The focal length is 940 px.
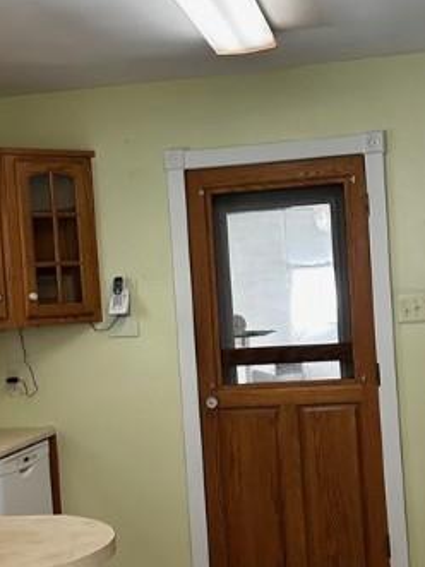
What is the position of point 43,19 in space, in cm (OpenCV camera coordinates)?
(-60, -94, 342)

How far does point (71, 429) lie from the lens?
447 centimetres

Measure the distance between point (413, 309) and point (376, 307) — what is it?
0.55ft

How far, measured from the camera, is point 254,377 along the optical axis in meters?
4.34

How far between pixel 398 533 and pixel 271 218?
1.54 meters

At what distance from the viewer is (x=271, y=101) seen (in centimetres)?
433

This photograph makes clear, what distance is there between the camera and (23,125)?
15.0 feet

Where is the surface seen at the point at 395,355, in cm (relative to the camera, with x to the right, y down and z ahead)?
(82, 32, 418)

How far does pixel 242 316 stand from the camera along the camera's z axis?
4370 mm

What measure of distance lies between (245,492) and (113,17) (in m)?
2.18

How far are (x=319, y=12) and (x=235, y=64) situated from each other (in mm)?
708

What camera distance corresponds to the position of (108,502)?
14.6 feet

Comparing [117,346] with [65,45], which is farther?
[117,346]

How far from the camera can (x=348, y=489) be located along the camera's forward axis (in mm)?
4211

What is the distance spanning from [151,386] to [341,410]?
897 mm

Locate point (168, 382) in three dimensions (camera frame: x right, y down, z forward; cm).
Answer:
(-20, 47, 439)

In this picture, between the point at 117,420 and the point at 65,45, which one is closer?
the point at 65,45

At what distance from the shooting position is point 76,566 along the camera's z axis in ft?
6.58

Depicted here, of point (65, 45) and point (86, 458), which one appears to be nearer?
point (65, 45)

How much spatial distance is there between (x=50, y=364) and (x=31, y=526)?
2190mm

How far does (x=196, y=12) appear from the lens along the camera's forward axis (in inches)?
120
